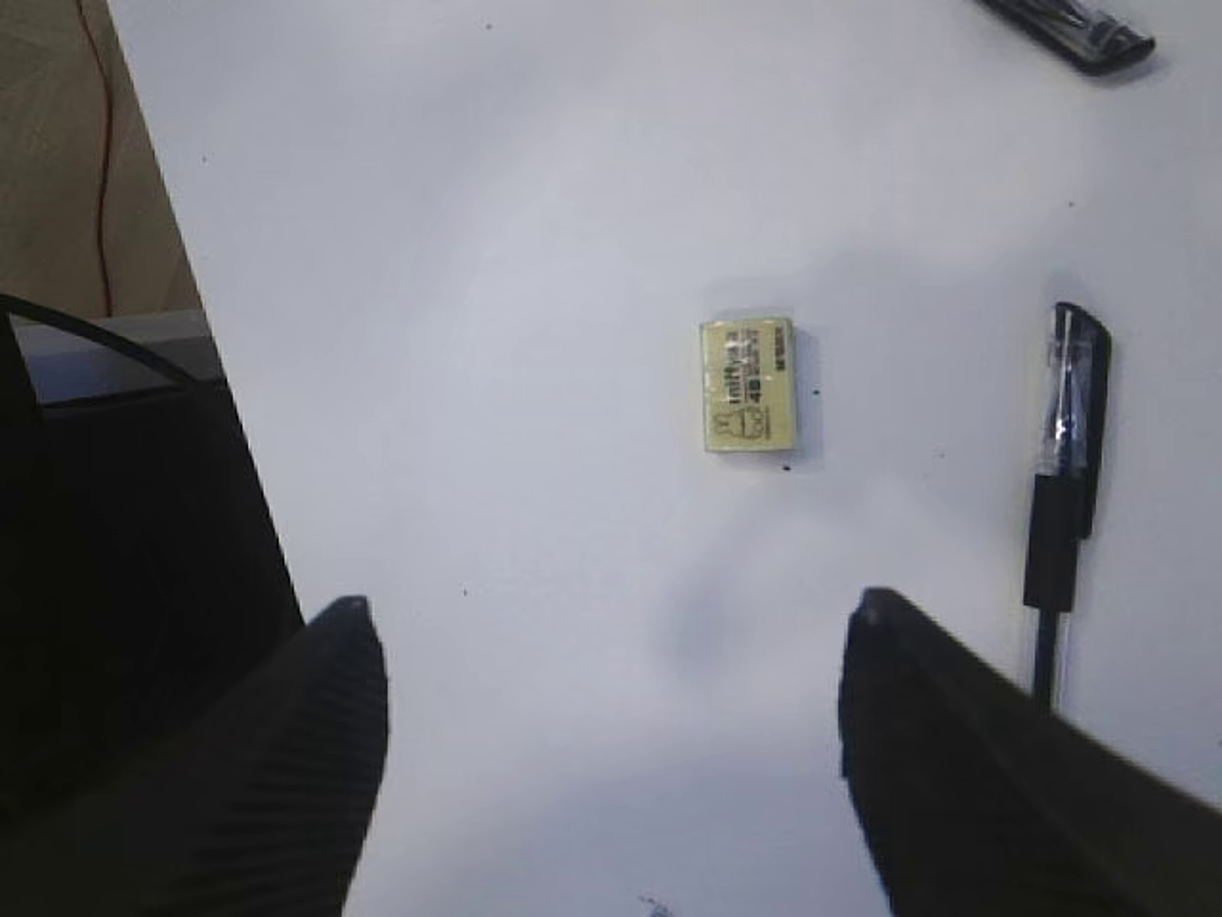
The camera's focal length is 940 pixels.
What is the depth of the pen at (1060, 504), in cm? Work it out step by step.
Real size ≈ 1.3 cm
Endpoints: (1032, 501), (1094, 508)
Size in the image = √((1094 − 1032)² + (508 − 501)²) = 62 px
Distance = focal length × real size ÷ size in the image = 940 × 1.3 ÷ 62 = 19.7 cm
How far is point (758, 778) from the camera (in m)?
0.231
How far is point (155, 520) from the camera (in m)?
0.510
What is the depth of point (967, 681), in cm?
9.2
